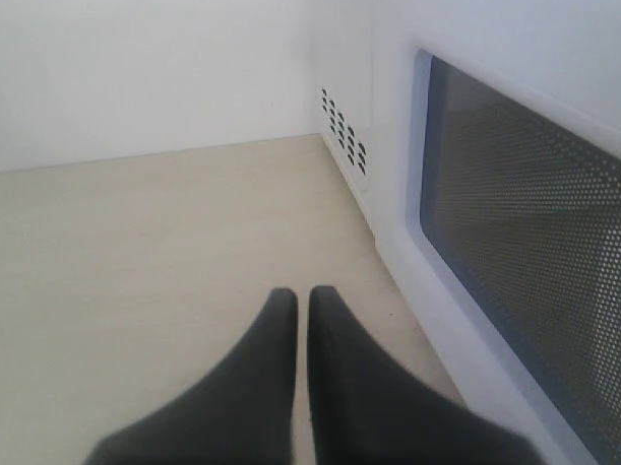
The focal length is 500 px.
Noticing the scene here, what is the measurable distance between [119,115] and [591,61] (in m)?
0.57

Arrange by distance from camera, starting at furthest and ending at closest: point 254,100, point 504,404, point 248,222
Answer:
point 254,100, point 248,222, point 504,404

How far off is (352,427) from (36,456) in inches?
12.89

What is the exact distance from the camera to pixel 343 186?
1.856 ft

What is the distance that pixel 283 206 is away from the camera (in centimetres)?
53.9

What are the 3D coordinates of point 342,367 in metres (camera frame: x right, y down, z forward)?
(0.005, 0.021, 0.080)

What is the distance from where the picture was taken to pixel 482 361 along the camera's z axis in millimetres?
291

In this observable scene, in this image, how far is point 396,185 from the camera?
0.38 meters

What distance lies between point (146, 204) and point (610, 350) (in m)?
0.48

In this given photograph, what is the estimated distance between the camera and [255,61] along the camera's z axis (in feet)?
2.00

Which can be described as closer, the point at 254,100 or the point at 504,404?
the point at 504,404

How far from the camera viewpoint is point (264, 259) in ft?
1.52

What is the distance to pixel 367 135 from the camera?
1.433 ft

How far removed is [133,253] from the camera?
19.05 inches

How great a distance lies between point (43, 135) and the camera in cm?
61.8

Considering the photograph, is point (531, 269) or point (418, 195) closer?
point (531, 269)

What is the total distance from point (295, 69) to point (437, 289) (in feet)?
1.27

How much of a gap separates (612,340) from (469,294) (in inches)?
4.57

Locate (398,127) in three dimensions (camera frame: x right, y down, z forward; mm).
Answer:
(63, -75, 352)

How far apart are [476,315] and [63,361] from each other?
29.4cm

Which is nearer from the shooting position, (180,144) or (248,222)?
(248,222)

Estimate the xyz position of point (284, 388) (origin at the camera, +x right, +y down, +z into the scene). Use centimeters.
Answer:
(-0.4, 2.3, 7.4)

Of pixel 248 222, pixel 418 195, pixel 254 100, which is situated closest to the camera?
pixel 418 195
